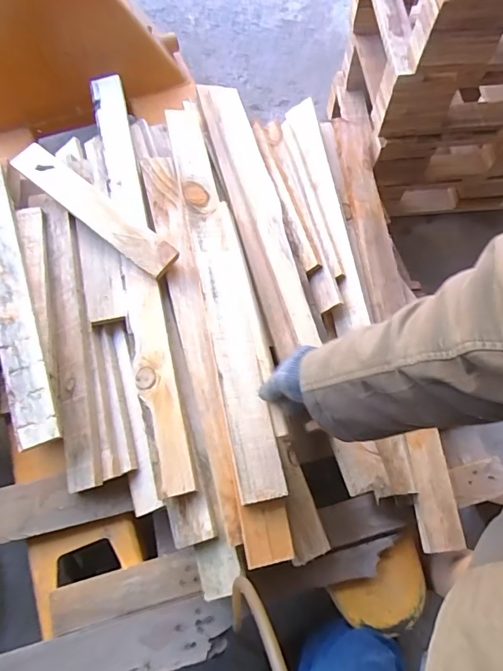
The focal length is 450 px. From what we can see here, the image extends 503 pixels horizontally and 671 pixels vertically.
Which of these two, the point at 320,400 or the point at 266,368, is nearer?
the point at 320,400

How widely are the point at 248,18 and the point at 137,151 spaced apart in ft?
2.509

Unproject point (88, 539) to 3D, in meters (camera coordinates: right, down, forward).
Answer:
(-0.246, 0.308, 0.682)

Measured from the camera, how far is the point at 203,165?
815 millimetres

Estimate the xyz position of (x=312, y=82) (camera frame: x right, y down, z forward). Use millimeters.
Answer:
(166, -690, 1223)

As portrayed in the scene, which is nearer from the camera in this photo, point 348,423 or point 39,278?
point 348,423

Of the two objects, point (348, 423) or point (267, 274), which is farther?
point (267, 274)

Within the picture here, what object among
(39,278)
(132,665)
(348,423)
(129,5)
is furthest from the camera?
(129,5)

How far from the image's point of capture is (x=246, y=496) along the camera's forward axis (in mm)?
585

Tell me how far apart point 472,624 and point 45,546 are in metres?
0.590

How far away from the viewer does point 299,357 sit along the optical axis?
21.80 inches

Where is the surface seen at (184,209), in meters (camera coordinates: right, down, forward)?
(-0.115, -0.217, 0.772)

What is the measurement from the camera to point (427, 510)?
2.125 feet

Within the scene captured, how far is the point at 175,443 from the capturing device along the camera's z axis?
2.078 feet

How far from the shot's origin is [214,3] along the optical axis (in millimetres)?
1317

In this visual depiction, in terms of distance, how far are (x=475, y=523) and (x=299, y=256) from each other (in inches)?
23.04

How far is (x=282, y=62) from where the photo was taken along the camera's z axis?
125.4 cm

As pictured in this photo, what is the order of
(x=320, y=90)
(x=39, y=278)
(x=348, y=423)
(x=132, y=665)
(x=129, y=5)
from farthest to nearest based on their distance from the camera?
(x=320, y=90) > (x=129, y=5) > (x=39, y=278) > (x=132, y=665) > (x=348, y=423)

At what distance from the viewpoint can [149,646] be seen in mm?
618

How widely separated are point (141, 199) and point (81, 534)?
1.814 feet

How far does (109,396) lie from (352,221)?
52.4cm

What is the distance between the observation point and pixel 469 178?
0.989m

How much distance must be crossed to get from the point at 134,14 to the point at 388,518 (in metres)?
1.037
